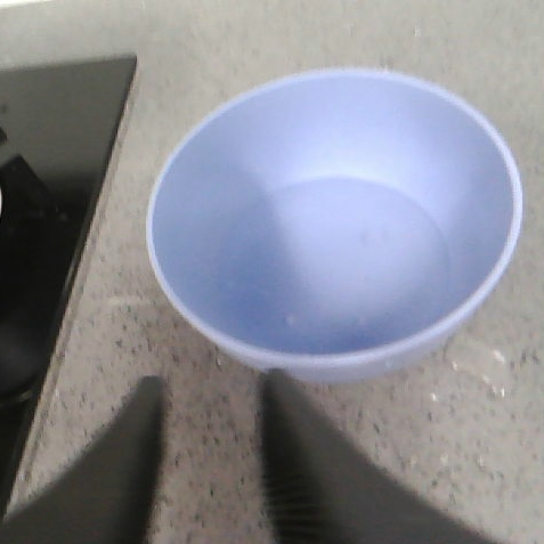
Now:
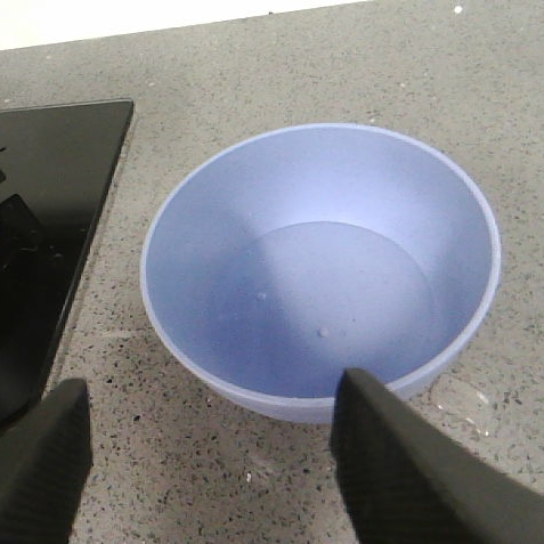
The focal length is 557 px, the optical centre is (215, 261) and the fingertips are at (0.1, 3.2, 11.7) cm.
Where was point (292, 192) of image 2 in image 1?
[302, 146]
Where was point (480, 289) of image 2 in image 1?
[498, 245]
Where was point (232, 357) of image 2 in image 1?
[241, 316]
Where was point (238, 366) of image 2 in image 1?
[248, 327]
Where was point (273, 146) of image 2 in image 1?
[281, 97]
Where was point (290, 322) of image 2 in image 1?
[299, 281]
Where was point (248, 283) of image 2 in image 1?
[256, 242]
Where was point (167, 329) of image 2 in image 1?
[175, 288]
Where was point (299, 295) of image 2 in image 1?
[308, 254]
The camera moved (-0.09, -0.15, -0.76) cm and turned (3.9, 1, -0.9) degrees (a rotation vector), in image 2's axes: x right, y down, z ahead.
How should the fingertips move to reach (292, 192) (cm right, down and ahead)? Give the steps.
Match in image 1: (302, 146)
Lens distortion: small
Without the rotation = (302, 146) rotated by (-3.9, -1, 0.9) degrees = (293, 187)
Disparity in y = 187 - 192 = -5 px, too small to triangulate
Depth by eye ≈ 30.3 cm
Right of the camera = (x - centre x) * depth / focal length = (292 - 215) * 30.3 / 557 = 4.2 cm
Down from the camera = (y - centre y) * depth / focal length = (192 - 261) * 30.3 / 557 = -3.8 cm
From the fingertips = (right, down, depth) - fingertips = (4.2, -3.8, 30.3) - (0.1, 3.2, 11.7) = (4.1, -7.0, 18.6) cm
Between the fingers? no
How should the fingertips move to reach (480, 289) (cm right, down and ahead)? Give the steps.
Match in image 1: (498, 245)
Lens distortion: small
Without the rotation = (498, 245) rotated by (-3.9, -1, 0.9) degrees = (486, 287)
Disparity in x = 486 - 480 = 6 px, too small to triangulate
Depth by eye ≈ 21.5 cm
Right of the camera ≈ 10.1 cm
Down from the camera ≈ 1.0 cm
From the fingertips = (right, down, depth) - fingertips = (10.1, 1.0, 21.5) - (0.1, 3.2, 11.7) = (10.0, -2.2, 9.8) cm
Between the fingers? no
